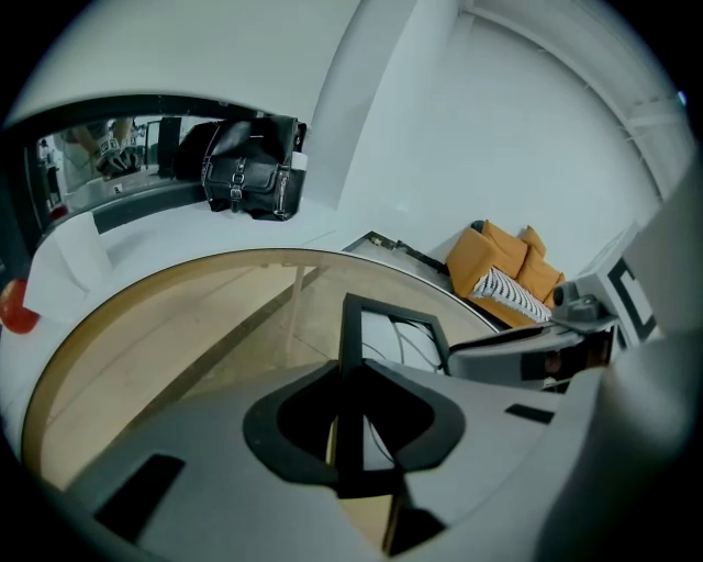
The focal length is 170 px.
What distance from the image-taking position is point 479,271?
2.918ft

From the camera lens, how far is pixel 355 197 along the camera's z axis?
759 mm

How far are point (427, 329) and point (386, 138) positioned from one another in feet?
3.031

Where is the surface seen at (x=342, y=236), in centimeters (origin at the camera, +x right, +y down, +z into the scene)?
(-5.1, -25.5, 92.4)

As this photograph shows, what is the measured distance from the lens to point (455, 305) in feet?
0.852

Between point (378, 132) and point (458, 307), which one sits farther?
point (378, 132)

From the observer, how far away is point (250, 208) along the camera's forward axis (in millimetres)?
379

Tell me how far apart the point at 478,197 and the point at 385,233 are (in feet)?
3.100

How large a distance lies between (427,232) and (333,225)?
44.93 inches

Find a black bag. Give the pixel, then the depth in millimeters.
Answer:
(250,167), 315 millimeters

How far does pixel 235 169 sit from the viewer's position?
302 millimetres

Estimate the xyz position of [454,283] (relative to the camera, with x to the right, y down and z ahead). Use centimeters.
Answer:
(76.8, 2.0, 111.9)

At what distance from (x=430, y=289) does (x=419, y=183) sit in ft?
4.697

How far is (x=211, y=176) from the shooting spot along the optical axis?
291 mm

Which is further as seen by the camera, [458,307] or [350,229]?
[350,229]

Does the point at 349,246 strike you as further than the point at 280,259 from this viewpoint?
Yes

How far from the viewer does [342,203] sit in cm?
66.9

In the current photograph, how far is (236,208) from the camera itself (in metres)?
0.340
